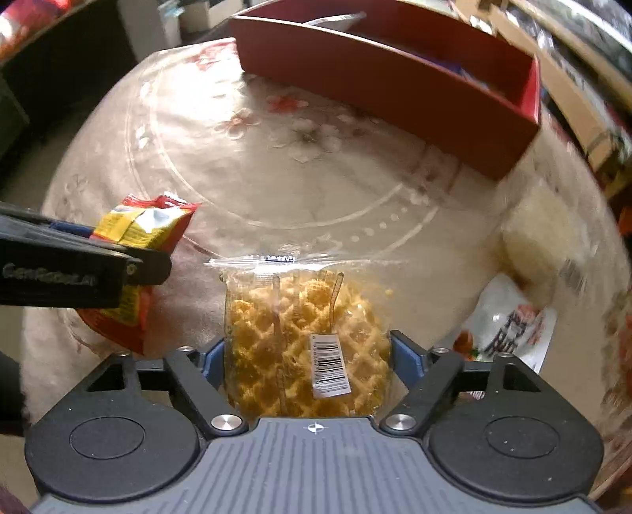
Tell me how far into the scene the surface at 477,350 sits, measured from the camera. It's about 13.9cm away.
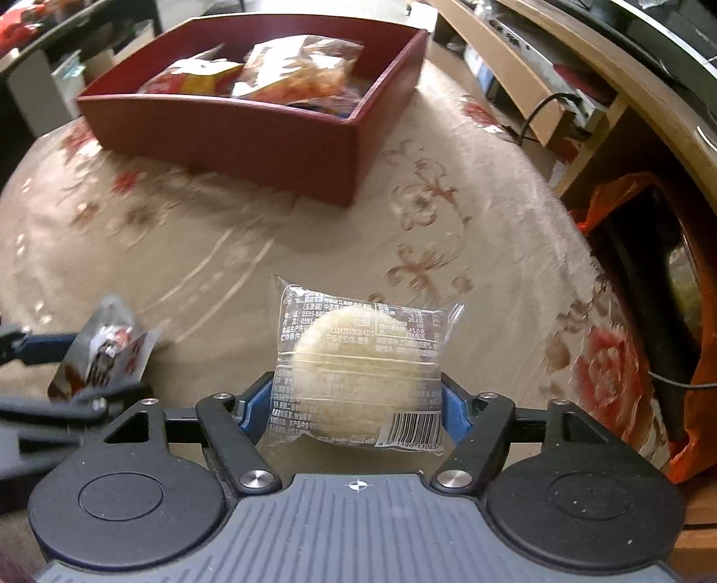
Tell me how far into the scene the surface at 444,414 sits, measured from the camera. It's about 11.2cm away.
